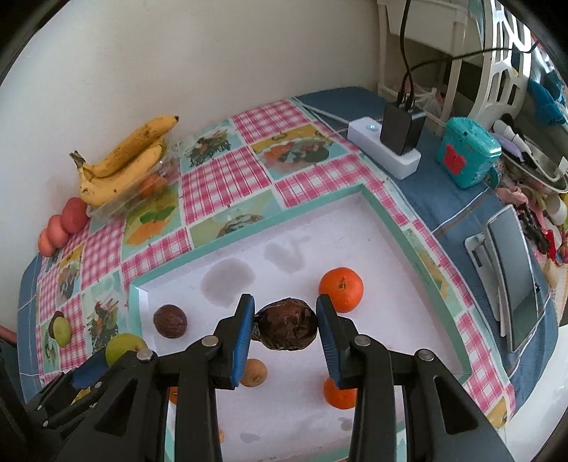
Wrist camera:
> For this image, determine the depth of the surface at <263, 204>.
About 25.8 centimetres.
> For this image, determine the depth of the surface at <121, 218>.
About 30.9 centimetres.
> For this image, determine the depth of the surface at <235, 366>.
About 6.7 centimetres.
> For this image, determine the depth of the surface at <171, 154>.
About 28.3 centimetres.
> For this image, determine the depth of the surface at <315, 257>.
About 22.0 centimetres.
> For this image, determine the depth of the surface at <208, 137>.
About 36.8 centimetres.
